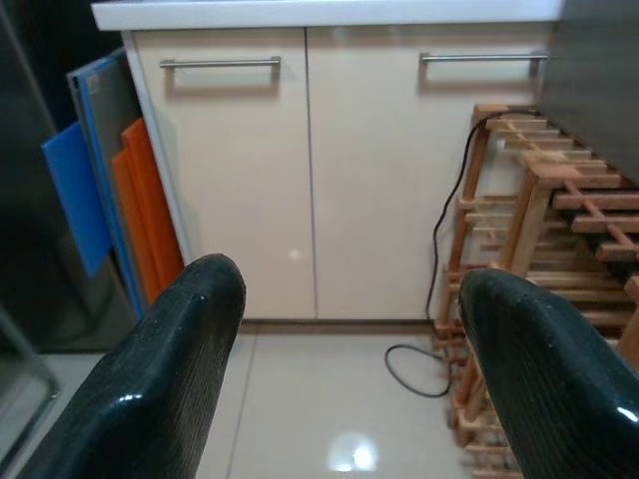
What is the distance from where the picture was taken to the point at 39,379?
946 mm

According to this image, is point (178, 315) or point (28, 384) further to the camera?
point (28, 384)

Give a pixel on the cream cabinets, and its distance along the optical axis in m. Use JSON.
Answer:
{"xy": [301, 170], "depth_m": 0.763}

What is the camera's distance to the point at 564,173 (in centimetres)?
48.5

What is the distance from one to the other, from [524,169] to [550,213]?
6.4 cm

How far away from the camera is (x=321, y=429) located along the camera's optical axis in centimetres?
87.2

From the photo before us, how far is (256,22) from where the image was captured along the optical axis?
617 mm

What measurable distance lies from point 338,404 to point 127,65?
31.87 inches

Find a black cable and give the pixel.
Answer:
[429, 297]

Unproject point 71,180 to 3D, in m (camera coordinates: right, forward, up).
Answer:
(-0.412, 0.648, 0.096)

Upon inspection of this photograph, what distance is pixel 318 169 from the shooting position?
761 mm

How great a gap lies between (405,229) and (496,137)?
0.24 metres

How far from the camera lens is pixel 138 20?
0.62 metres

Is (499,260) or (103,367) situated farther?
(499,260)

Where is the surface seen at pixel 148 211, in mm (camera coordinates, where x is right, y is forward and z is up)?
(-343, 780, 55)

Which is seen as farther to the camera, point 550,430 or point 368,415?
point 368,415

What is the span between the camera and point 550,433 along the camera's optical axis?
6.5 cm

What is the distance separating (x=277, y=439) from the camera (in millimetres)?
858

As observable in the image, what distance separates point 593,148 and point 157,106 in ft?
2.21
